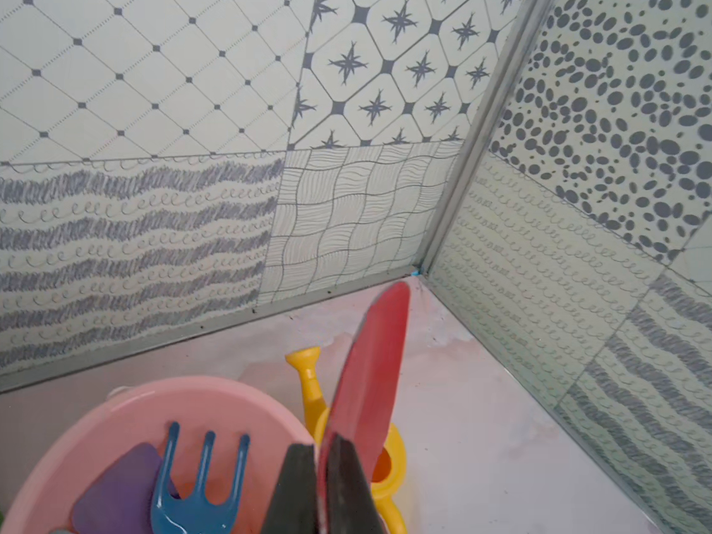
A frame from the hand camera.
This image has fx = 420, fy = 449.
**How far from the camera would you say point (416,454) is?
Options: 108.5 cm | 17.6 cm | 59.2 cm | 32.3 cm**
59.2 cm

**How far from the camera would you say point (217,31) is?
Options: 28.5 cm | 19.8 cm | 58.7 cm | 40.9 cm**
40.9 cm

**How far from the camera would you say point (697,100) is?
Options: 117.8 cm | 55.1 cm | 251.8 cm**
55.1 cm

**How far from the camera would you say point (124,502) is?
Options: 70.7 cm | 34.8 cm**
34.8 cm

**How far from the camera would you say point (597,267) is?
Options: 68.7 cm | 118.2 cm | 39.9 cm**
68.7 cm

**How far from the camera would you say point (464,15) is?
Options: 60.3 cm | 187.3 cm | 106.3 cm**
60.3 cm

